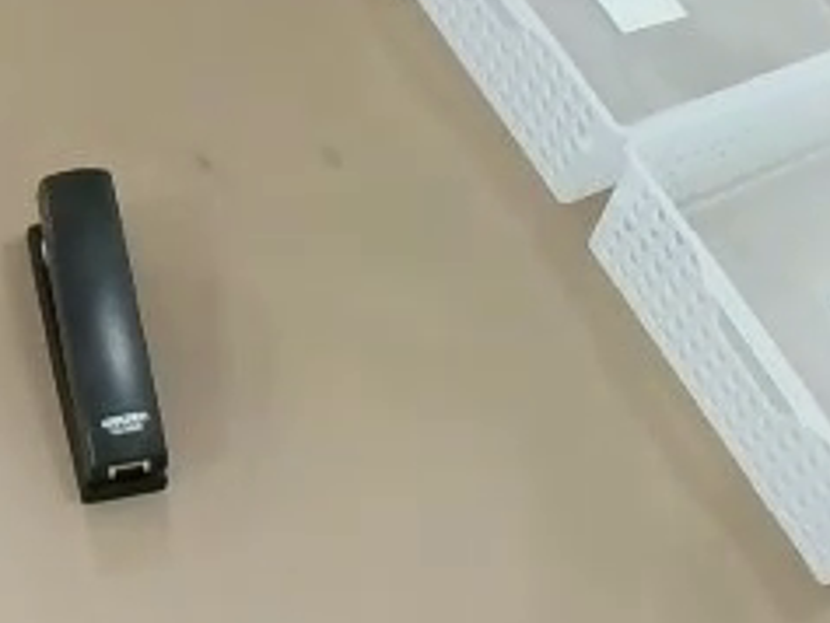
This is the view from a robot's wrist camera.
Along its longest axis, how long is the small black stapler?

About 11.9 centimetres

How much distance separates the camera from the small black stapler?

About 42.7 centimetres

